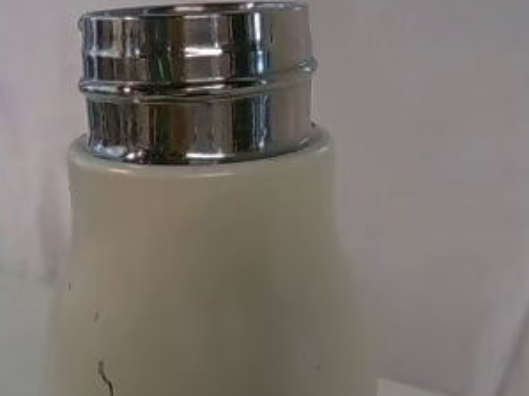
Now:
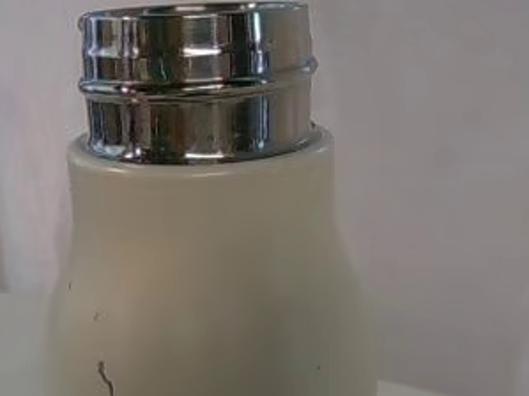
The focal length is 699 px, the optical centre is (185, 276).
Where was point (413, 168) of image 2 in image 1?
[385, 164]
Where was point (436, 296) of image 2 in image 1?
[403, 287]
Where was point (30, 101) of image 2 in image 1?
[16, 81]
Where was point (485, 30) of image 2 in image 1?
[458, 34]
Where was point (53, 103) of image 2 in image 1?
[39, 83]
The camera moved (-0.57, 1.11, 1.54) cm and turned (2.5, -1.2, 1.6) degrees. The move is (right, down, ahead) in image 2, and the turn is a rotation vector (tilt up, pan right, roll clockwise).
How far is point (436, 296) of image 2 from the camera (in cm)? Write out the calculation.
Match in image 1: (403, 287)
Lens distortion: small
Without the rotation = (403, 287) rotated by (-2.5, 1.2, -1.6) degrees = (420, 311)
Parallax in x = 420 - 436 = -16 px
Pixels from centre = 420 - 185 = 235 px
Depth = (focal length · move right - pixels from centre · move ahead) / parallax = (699 · (-0.57) - 235 · 1.54) / (-16) = (-398.43 - 361.9) / (-16) = -760.33 / (-16) = 47.5 cm
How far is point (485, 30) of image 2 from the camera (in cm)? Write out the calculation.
Match in image 1: (458, 34)
Lens distortion: small
Without the rotation = (458, 34) rotated by (-2.5, 1.2, -1.6) degrees = (465, 58)
Parallax in y = 58 - 30 = 28 px
Pixels from centre = 58 - 276 = -218 px
Depth = (focal length · move down - pixels from centre · move ahead) / parallax = (699 · 1.11 - (-218) · 1.54) / 28 = (775.89 - (-335.72)) / 28 = 1111.61 / 28 = 39.7 cm
